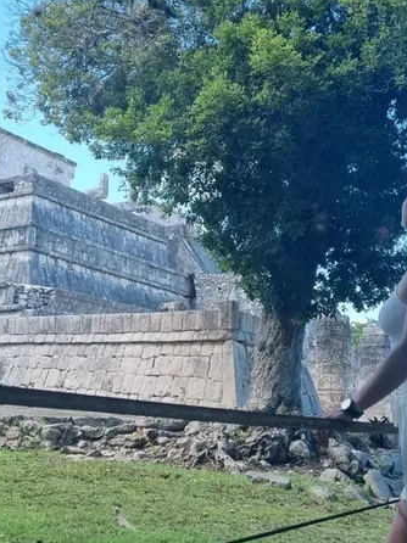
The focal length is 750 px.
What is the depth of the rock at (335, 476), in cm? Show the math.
Edge pixels: (319, 476), (351, 479)
Physical size ≈ 38.0 cm
Size in pixels = √((351 − 319)² + (479 − 476)²) = 32 px
Depth = focal length × physical size / size in pixels = 750 × 38.0 / 32 = 890.6 cm
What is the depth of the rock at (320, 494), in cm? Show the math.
Edge pixels: (311, 486), (334, 500)
Physical size ≈ 28.9 cm
Size in pixels = √((334 − 311)² + (500 − 486)²) = 27 px
Depth = focal length × physical size / size in pixels = 750 × 28.9 / 27 = 802.8 cm
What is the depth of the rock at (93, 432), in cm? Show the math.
Edge pixels: (78, 430), (104, 434)
Physical size ≈ 36.8 cm
Size in pixels = √((104 − 78)² + (434 − 430)²) = 26 px
Depth = focal length × physical size / size in pixels = 750 × 36.8 / 26 = 1061.5 cm
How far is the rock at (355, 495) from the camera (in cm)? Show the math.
Edge pixels: (347, 485), (368, 504)
Physical size ≈ 32.1 cm
Size in pixels = √((368 − 347)² + (504 − 485)²) = 28 px
Depth = focal length × physical size / size in pixels = 750 × 32.1 / 28 = 859.8 cm
